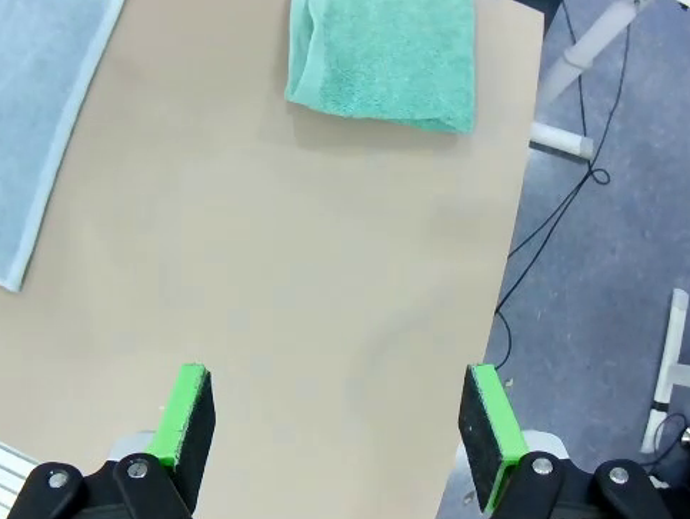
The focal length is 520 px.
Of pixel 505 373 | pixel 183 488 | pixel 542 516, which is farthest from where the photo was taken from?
pixel 505 373

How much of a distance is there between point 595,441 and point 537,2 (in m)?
1.214

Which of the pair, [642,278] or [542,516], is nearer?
[542,516]

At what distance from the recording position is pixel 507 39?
0.492 m

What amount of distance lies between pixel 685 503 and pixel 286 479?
1353mm

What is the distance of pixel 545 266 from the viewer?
4.557 ft

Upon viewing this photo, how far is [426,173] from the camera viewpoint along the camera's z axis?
18.64 inches

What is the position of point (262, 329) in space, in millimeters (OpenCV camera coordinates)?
(-74, 63, 454)

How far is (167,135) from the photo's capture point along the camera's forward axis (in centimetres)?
46.9

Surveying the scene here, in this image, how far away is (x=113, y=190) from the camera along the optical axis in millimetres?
462

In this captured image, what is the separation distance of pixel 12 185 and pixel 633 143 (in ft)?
5.310

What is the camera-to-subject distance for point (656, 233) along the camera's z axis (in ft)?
4.623

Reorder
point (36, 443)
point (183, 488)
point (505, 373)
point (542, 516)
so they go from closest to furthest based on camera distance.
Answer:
point (542, 516), point (183, 488), point (36, 443), point (505, 373)

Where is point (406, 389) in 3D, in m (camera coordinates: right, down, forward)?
(0.056, 0.117, 0.452)

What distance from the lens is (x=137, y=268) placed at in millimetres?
455

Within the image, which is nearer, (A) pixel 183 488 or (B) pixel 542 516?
(B) pixel 542 516

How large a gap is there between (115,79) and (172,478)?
1.582 ft

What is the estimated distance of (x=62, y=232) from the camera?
0.457 m

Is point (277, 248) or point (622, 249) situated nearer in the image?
point (277, 248)

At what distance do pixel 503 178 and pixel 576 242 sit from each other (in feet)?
3.472

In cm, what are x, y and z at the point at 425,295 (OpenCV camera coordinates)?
(7.2, 3.2, 46.2)

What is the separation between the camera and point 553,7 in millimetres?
1065

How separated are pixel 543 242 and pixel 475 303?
1036 mm
